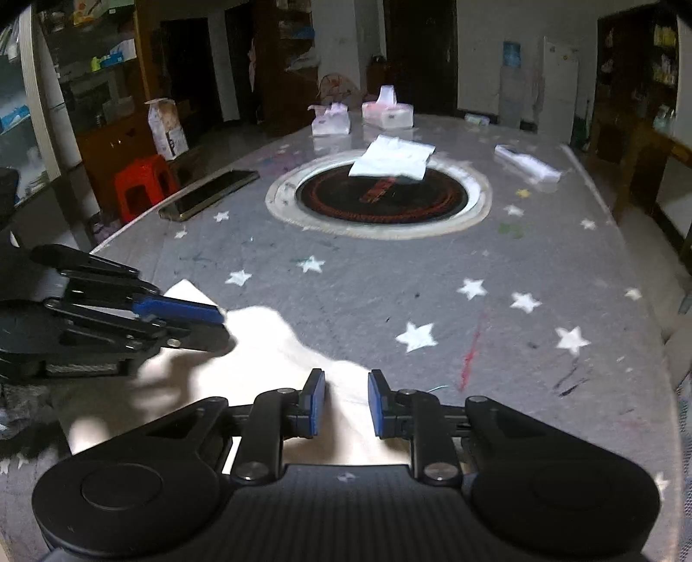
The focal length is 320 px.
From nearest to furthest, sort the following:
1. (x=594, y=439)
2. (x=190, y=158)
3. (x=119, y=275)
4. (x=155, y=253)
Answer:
(x=594, y=439), (x=119, y=275), (x=155, y=253), (x=190, y=158)

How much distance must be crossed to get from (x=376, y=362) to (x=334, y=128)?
63.4cm

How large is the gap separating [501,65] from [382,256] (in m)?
4.796

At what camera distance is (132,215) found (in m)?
1.613

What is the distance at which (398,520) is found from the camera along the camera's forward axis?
0.043m

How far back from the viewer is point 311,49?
125.06 inches

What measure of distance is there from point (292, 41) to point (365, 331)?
416.0 centimetres

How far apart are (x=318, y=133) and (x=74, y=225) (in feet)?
5.519

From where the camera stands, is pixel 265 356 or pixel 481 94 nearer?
pixel 265 356

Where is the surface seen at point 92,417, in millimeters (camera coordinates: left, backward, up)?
(189, -172, -88)

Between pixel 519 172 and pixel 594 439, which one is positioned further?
pixel 519 172

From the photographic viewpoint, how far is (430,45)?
335.2cm

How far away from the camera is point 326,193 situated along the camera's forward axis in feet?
1.386

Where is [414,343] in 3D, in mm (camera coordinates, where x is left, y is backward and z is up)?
(-47, -217, -30)

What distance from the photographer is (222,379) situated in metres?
0.197

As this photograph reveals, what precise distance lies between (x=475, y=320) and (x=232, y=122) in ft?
16.493

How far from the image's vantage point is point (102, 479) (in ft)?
0.135

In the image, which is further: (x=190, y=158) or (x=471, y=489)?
(x=190, y=158)

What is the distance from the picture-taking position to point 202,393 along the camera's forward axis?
0.191 metres

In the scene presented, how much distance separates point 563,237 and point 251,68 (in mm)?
4128

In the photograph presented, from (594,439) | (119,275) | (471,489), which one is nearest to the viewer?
(471,489)

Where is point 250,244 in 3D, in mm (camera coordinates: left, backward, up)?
(103, -332, 60)

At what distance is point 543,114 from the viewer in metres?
3.030
